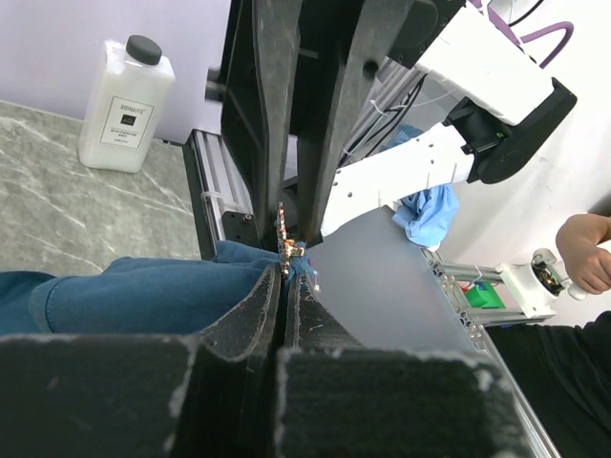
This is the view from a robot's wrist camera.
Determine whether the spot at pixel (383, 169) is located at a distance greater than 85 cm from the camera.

No

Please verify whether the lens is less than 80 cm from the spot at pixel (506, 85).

Yes

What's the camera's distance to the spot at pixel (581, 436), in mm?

783 mm

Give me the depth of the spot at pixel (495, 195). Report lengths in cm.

151.4 cm

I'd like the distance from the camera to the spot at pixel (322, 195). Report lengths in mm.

158 mm

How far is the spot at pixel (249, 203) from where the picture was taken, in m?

0.615 m

